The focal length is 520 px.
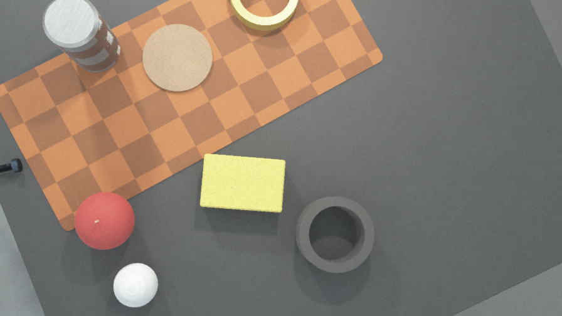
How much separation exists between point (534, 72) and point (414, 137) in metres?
0.21

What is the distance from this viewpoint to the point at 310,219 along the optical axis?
69.6cm

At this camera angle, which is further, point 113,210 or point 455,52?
point 455,52

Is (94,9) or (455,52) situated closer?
(94,9)

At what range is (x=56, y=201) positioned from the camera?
717 mm

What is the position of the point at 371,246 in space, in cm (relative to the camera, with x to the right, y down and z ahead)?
(12.2, 11.9, 70.0)

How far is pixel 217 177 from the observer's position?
700mm

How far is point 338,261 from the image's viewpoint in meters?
0.72

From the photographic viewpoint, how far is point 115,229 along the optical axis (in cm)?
65.8

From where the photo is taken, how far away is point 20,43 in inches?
28.94

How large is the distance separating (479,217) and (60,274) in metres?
0.60

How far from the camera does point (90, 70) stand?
28.53 inches

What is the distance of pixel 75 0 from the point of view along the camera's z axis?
2.044 ft

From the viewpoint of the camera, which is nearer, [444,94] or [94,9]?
[94,9]

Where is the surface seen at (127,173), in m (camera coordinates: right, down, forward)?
(-0.215, 0.022, 0.728)

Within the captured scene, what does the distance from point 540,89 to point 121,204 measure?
63.4cm

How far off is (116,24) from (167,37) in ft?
0.25
